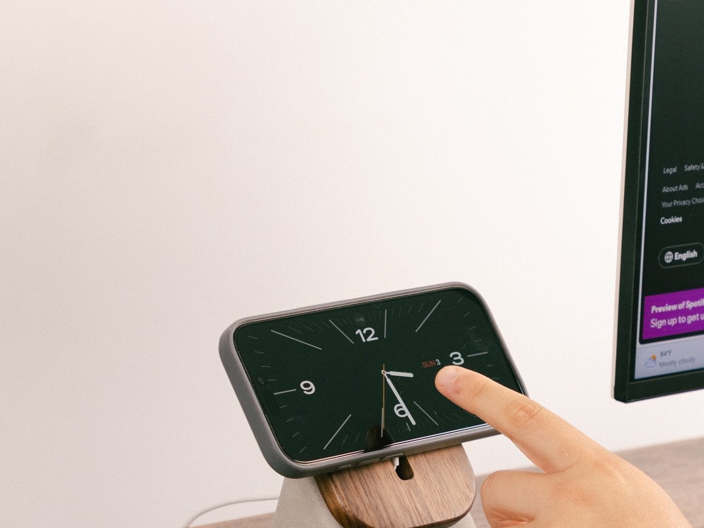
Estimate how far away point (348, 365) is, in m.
1.453
